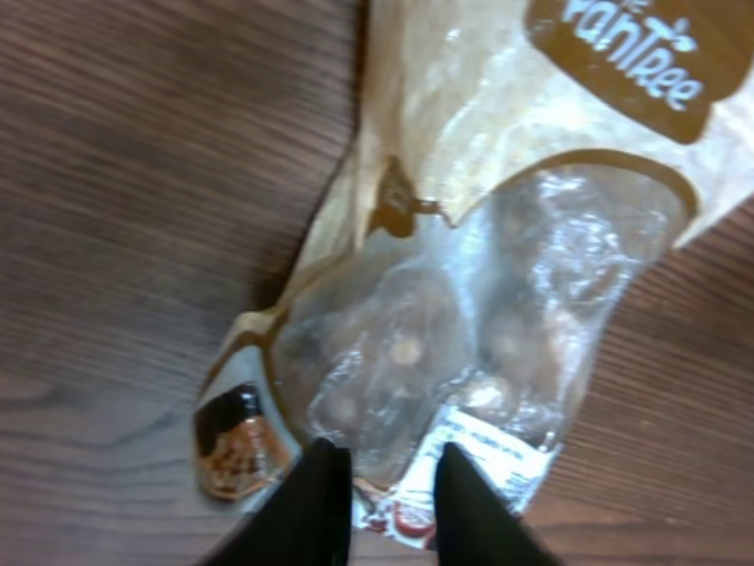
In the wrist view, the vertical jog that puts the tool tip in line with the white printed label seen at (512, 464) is 5.4 cm down.
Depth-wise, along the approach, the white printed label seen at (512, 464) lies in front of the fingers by 5.3 cm.
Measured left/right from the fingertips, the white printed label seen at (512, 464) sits 4.2 cm right.
